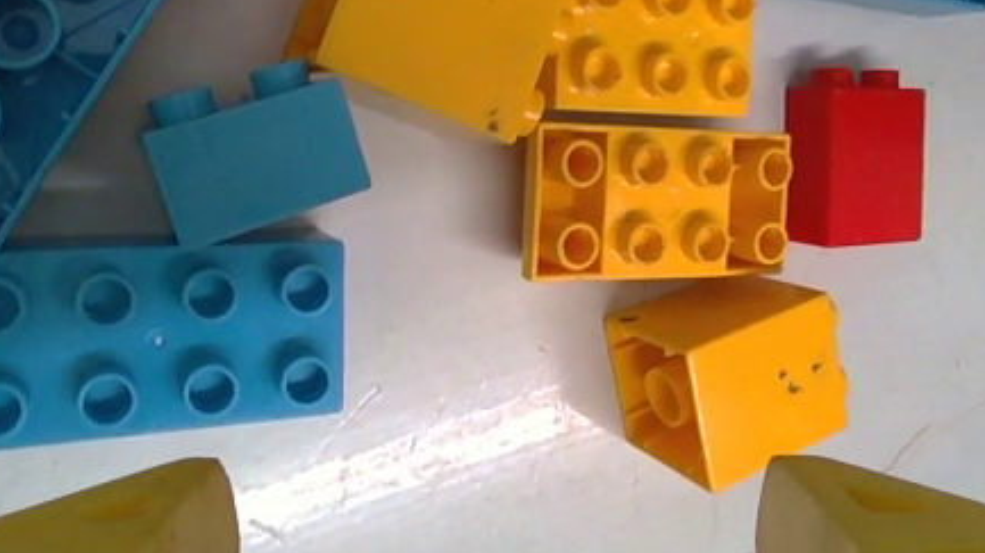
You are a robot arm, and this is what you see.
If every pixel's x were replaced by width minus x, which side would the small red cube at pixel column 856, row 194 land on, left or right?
Left.

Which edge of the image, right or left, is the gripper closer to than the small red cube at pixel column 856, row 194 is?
Left.

